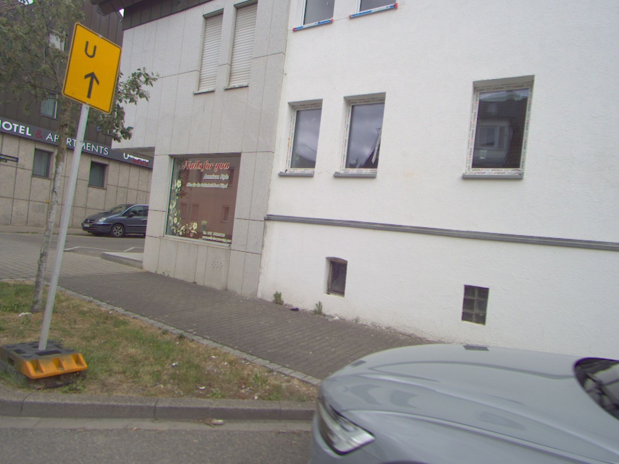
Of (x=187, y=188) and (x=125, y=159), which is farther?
(x=125, y=159)

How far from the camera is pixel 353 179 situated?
21.6ft

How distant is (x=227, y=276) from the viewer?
7.94 meters

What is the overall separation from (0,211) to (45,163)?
125 inches

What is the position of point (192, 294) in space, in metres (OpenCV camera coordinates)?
(-2.28, 1.17, 7.49)

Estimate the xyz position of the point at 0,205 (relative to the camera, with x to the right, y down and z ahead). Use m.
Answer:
(-14.19, -1.18, 18.12)

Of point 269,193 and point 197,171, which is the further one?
point 197,171

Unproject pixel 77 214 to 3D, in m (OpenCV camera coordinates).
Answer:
(-12.38, -0.87, 20.86)

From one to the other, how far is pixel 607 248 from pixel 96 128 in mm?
6982

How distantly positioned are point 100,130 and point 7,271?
4.53 metres

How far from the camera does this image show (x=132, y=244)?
1652 cm

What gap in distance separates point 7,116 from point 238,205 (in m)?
16.6

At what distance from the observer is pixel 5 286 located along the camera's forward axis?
262 inches

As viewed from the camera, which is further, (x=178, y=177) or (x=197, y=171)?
(x=178, y=177)

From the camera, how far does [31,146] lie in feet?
62.1

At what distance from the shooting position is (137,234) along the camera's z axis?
1964 centimetres

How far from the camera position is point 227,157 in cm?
840

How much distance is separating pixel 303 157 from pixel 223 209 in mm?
2188

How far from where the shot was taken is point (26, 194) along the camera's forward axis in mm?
18890

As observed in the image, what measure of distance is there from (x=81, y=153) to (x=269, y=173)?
698 inches

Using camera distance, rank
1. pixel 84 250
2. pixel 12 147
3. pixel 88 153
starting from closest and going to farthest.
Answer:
pixel 84 250, pixel 12 147, pixel 88 153

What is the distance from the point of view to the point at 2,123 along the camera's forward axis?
1777cm

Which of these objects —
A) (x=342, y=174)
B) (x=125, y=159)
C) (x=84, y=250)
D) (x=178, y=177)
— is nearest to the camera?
(x=342, y=174)
